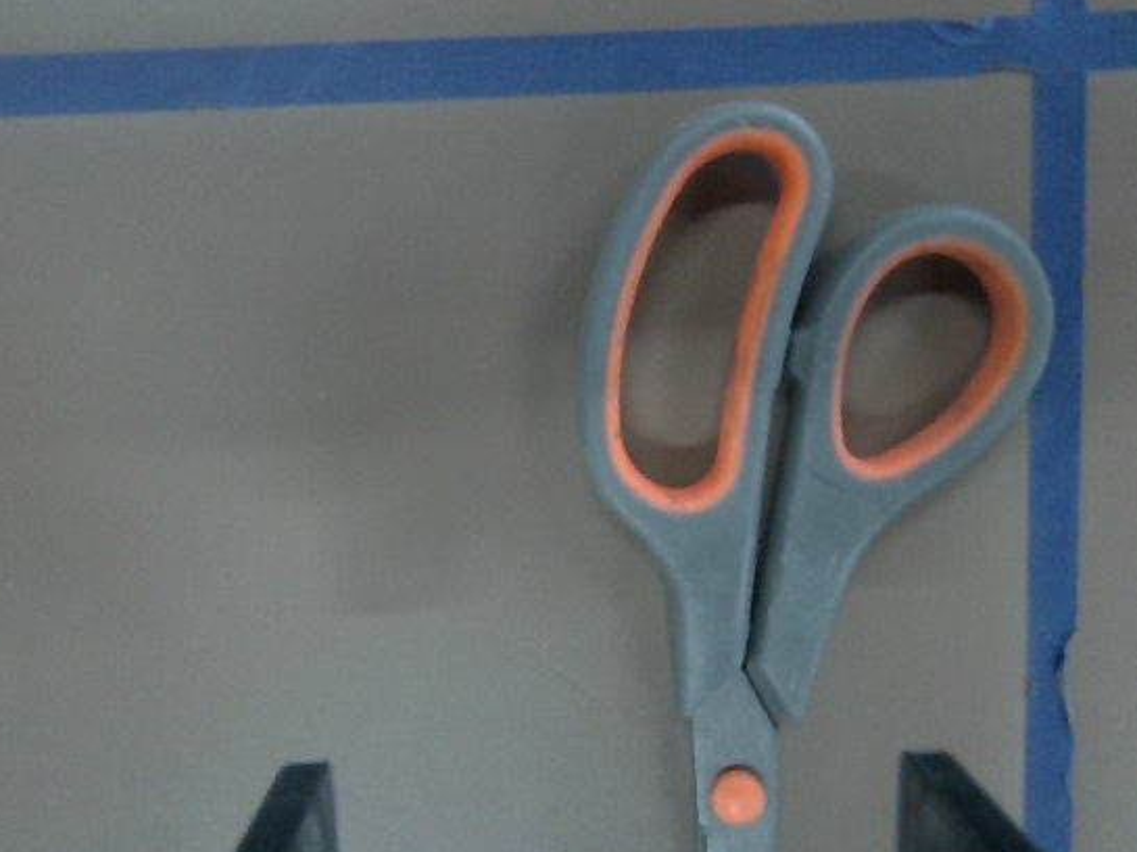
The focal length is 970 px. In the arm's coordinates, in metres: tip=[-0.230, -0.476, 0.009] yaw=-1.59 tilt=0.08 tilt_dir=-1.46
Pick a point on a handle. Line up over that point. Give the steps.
Handle: pixel (697, 527)
Where the gripper would land: (593, 733)
Offset right in the image: about 0.017 m
Offset up in the image: about 0.041 m
Image right, in the arm's axes = (cos(yaw), sin(yaw)) = (cos(-1.59), sin(-1.59)) = (-0.019, -1.000)
Image up, in the arm's axes = (-sin(yaw), cos(yaw)) = (1.000, -0.019)
Move = offset right * image right + offset up * image up = 0.017 * (-0.019, -1.000) + 0.041 * (1.000, -0.019) = (0.041, -0.018) m
Goal = tip + move = (-0.230, -0.476) + (0.041, -0.018) = (-0.189, -0.494) m
Length of the move = sqrt(0.041^2 + (-0.018)^2) = 0.045 m
Lined up before the move (within 0.02 m)? 0.045 >= 0.02, so no
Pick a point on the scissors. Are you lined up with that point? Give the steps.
Scissors: pixel (754, 592)
Where the gripper would land: (593, 733)
Offset right in the image: about 0.028 m
Offset up in the image: about 0.028 m
Image right, in the arm's axes = (cos(yaw), sin(yaw)) = (cos(-1.59), sin(-1.59)) = (-0.019, -1.000)
Image up, in the arm's axes = (-sin(yaw), cos(yaw)) = (1.000, -0.019)
Move = offset right * image right + offset up * image up = 0.028 * (-0.019, -1.000) + 0.028 * (1.000, -0.019) = (0.027, -0.029) m
Goal = tip + move = (-0.230, -0.476) + (0.027, -0.029) = (-0.203, -0.505) m
Length of the move = sqrt(0.027^2 + (-0.029)^2) = 0.040 m
Lined up (within 0.02 m)? 0.040 >= 0.02, so no
